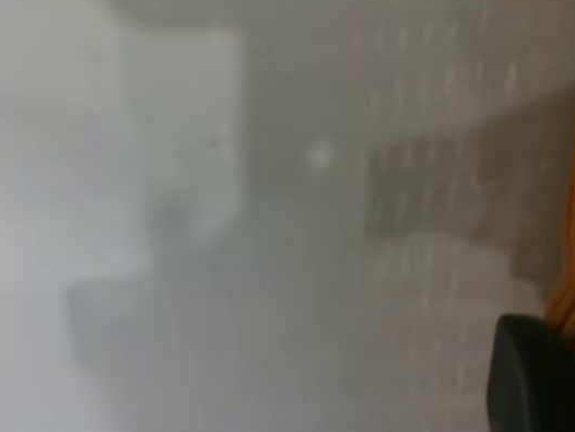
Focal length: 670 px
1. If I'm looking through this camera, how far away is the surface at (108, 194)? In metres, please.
0.161m
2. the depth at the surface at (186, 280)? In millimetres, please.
168mm
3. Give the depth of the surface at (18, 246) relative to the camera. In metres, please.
0.163m
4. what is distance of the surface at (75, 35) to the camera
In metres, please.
0.148m
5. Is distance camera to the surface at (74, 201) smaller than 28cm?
yep
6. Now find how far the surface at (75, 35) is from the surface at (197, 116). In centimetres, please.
3.1cm
